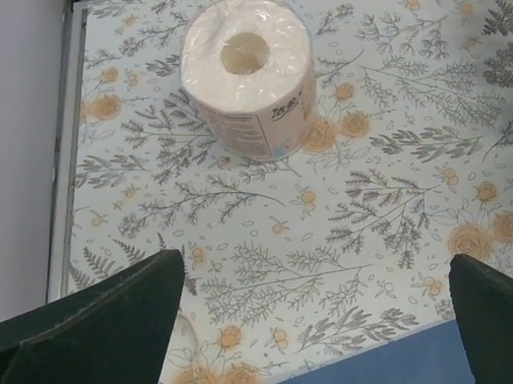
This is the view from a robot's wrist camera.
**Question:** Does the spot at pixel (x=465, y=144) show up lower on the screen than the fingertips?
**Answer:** No.

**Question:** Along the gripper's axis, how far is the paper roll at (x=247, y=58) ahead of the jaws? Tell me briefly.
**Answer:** Approx. 24.8 cm.

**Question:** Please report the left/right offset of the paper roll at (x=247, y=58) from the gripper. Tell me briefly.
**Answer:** Roughly 5.8 cm left for the paper roll at (x=247, y=58).

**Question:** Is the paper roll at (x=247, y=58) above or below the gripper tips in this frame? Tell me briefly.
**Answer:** In the frame, the paper roll at (x=247, y=58) is above the gripper tips.

